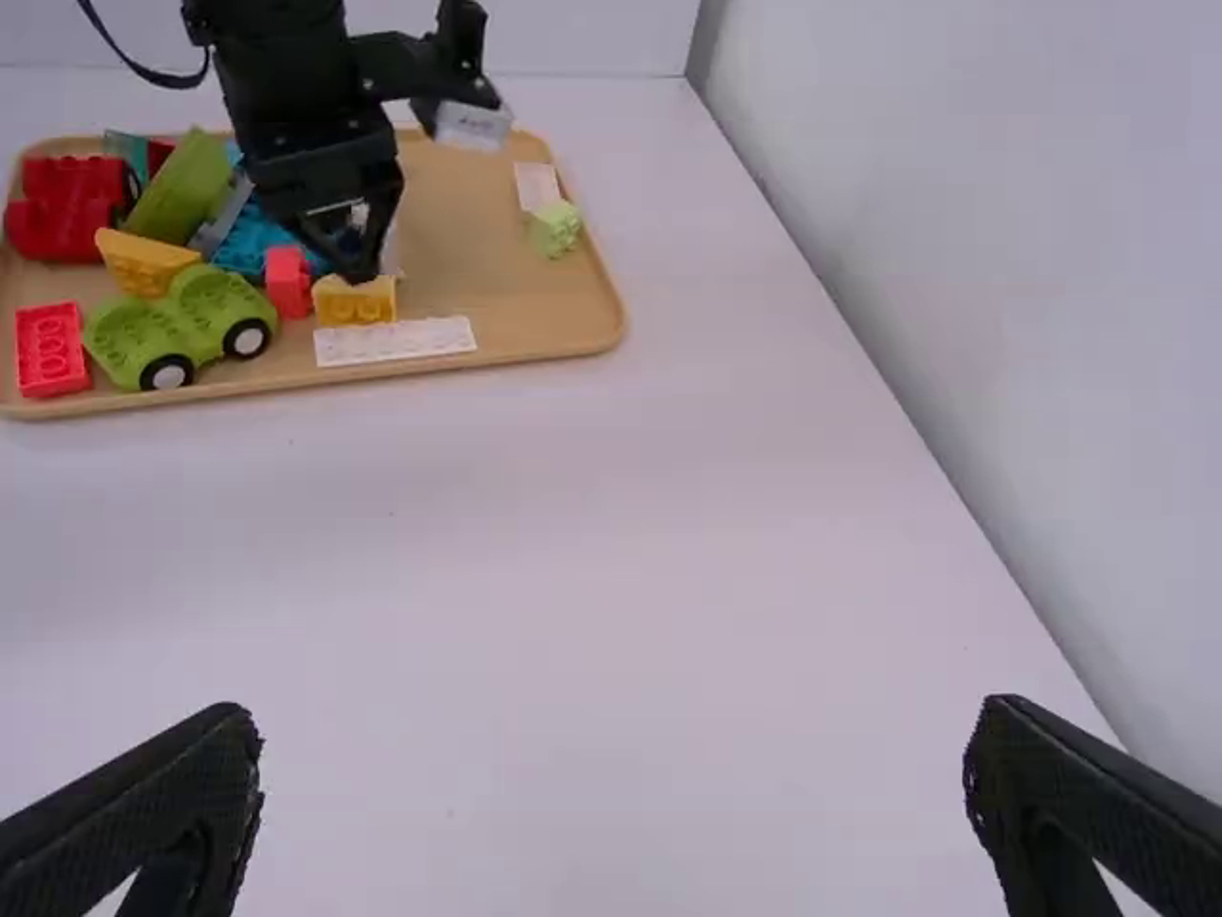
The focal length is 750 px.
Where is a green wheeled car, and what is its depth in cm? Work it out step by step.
Position in the image: (149, 344)
Edge pixels: (100, 362), (262, 295)
Span in the image = √((262 - 100)² + (362 - 295)²) = 175 px
Real span ≈ 9.3 cm
Depth = focal length · real span / span in the image = 750 · 9.3 / 175 = 39.9 cm
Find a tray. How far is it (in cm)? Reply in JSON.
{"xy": [531, 306], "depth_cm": 51.4}
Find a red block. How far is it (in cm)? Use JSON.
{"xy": [52, 367], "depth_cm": 41.1}
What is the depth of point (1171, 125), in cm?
35.7
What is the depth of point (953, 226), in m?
0.49
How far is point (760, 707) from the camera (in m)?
0.37
